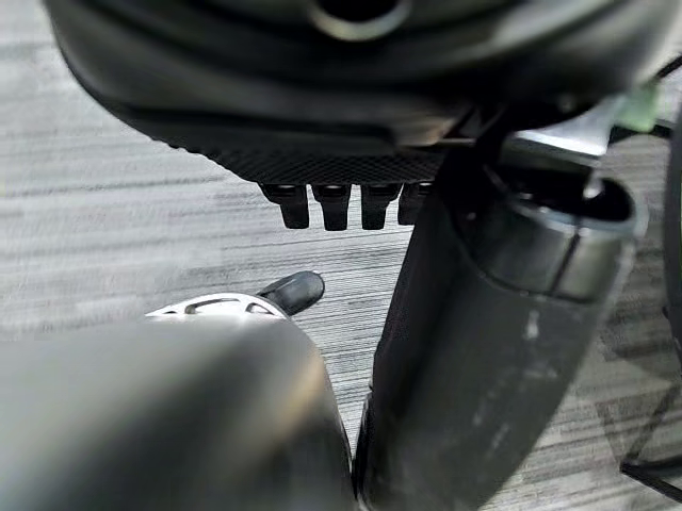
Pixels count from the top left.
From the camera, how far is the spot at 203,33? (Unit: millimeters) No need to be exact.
Roughly 40 millimeters.

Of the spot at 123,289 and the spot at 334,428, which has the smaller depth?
The spot at 334,428.

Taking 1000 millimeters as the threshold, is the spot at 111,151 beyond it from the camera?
No.

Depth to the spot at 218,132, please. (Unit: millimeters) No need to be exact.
Roughly 61 millimeters.

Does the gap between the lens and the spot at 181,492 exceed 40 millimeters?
Yes.

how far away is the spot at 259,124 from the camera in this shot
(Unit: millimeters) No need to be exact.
Roughly 56 millimeters.

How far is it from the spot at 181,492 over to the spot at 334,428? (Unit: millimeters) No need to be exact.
Roughly 41 millimeters.

